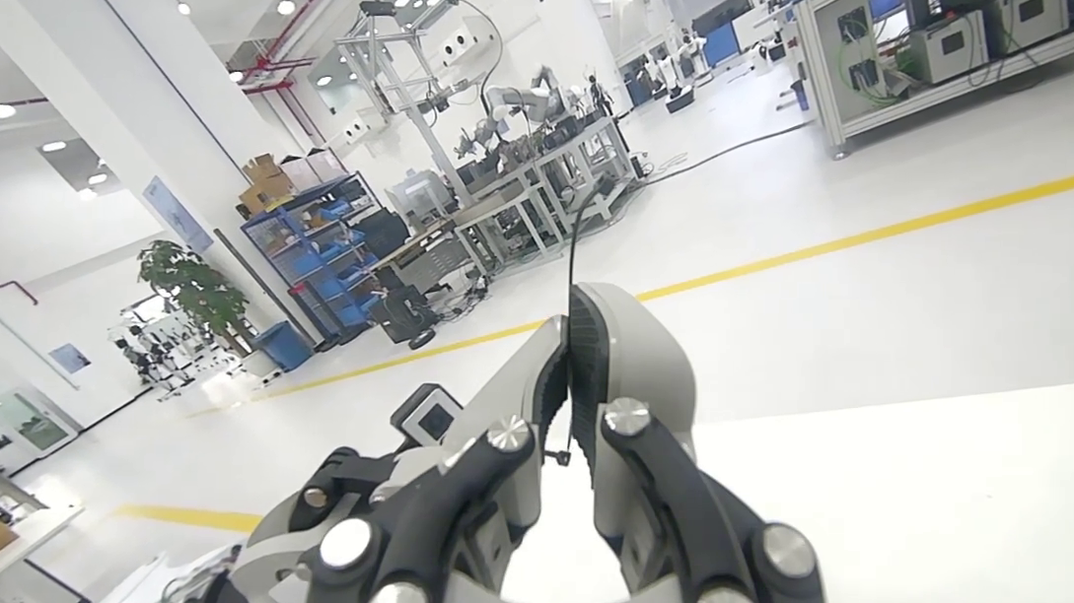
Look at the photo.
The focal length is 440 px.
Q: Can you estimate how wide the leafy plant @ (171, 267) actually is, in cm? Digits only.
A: 55.3
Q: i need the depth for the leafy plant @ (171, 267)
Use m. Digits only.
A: 4.528
